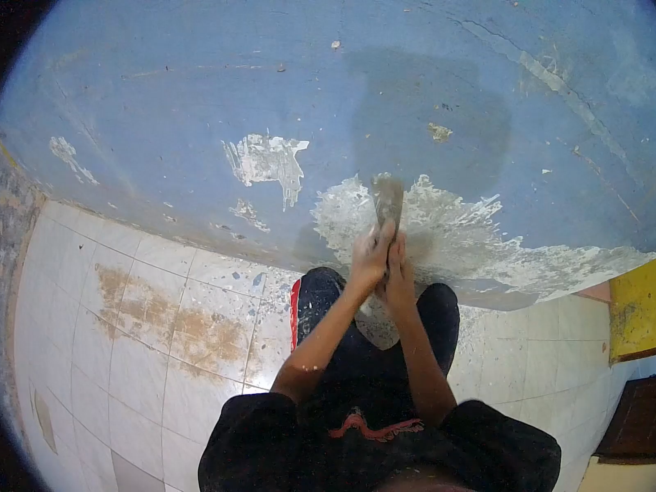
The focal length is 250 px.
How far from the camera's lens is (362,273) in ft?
1.28

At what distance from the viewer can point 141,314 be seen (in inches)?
30.30

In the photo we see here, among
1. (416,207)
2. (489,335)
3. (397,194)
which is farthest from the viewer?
(489,335)

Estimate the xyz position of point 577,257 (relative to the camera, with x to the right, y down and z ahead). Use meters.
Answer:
(0.596, 0.024, 0.381)

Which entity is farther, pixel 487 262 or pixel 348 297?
pixel 487 262

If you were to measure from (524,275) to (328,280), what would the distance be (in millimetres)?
566

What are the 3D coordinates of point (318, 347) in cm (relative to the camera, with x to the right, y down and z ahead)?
(-1.9, 17.0, 40.0)

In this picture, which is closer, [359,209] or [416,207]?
[416,207]

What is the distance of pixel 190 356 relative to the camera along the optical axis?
747mm

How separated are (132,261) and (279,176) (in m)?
0.91

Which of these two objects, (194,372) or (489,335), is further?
(489,335)

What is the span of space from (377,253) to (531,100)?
1.004 feet

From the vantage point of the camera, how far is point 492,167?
272 millimetres

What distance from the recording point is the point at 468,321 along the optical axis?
35.26 inches

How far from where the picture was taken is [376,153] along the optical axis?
315mm

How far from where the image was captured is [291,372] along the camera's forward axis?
1.314ft

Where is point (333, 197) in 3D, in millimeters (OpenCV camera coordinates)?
(8, -85, 433)

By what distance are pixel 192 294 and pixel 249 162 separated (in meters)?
0.66

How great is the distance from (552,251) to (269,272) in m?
0.87

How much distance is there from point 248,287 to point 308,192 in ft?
1.80

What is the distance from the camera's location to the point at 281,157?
0.36m

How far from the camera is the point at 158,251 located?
889 mm

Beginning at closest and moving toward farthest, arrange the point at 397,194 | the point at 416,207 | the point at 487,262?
the point at 397,194, the point at 416,207, the point at 487,262
